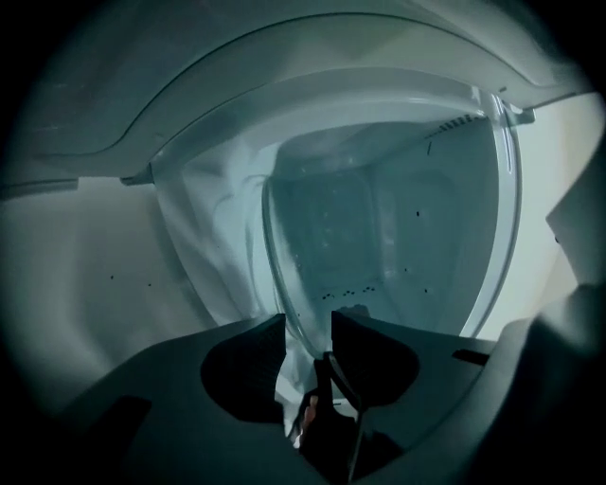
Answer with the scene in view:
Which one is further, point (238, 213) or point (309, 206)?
point (309, 206)

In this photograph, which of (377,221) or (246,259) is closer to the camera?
(246,259)

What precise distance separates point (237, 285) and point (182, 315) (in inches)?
2.31

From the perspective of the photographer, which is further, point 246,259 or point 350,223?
point 350,223

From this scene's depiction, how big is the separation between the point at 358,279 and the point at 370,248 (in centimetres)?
7.6

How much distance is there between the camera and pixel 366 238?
0.289 m

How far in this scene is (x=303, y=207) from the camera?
27.5cm

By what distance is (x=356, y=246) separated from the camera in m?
0.295

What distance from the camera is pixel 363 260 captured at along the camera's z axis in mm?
301

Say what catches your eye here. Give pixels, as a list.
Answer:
- turntable plate (398, 236)

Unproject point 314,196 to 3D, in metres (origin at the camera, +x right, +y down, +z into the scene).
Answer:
(0.016, -0.088, 0.271)

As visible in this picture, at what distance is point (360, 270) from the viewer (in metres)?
0.306

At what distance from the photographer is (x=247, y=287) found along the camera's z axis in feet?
0.432

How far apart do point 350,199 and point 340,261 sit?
133 mm

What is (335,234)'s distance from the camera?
0.960 feet

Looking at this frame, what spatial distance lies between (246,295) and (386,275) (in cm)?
27.9

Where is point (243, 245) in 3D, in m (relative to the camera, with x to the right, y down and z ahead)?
(-0.062, 0.004, 0.134)

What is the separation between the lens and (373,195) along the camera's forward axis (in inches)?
10.34
